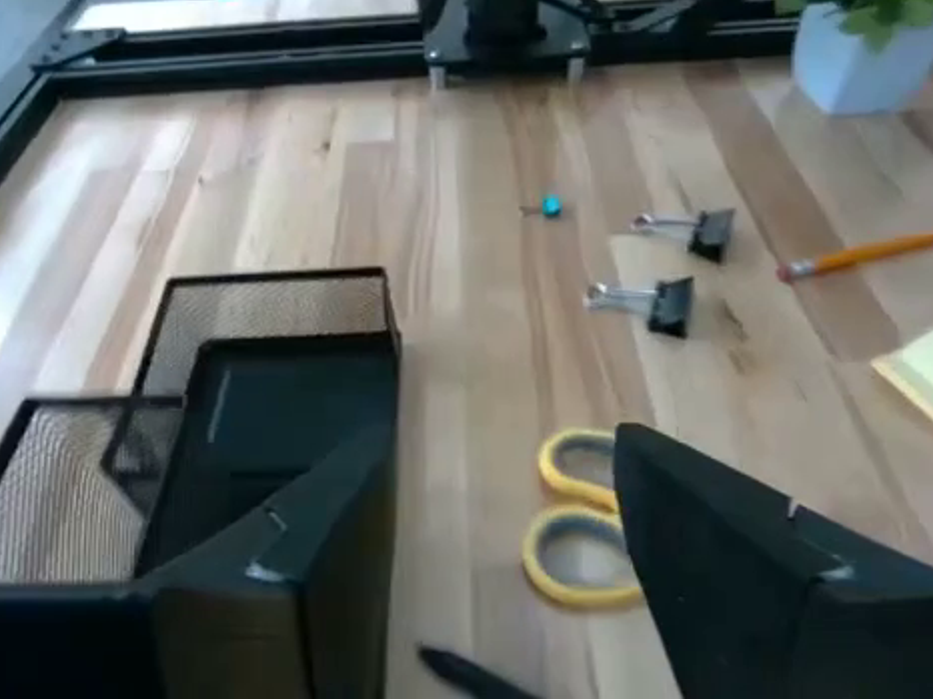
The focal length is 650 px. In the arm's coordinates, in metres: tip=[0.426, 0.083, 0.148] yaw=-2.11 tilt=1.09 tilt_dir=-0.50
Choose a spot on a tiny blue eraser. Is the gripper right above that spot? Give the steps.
Tiny blue eraser: at (553, 207)
Where the gripper would land: below the image
Gap right in the image ≈ 0.037 m
Gap up in the image ≈ 0.271 m
Image right, in the arm's axes = (cos(yaw), sin(yaw)) = (cos(-2.11), sin(-2.11)) = (-0.513, -0.858)
Image up, in the arm's axes = (-sin(yaw), cos(yaw)) = (0.858, -0.513)
Move = gap right · image right + gap up · image up = 0.037 · (-0.513, -0.858) + 0.271 · (0.858, -0.513) = (0.214, -0.171) m
New position = tip + move = (0.426, 0.083) + (0.214, -0.171) = (0.640, -0.088) m
Length of the move = √(0.214² + (-0.171)²) = 0.274 m
Lined up (within 0.02 m)? 0.274 ≥ 0.02, so no
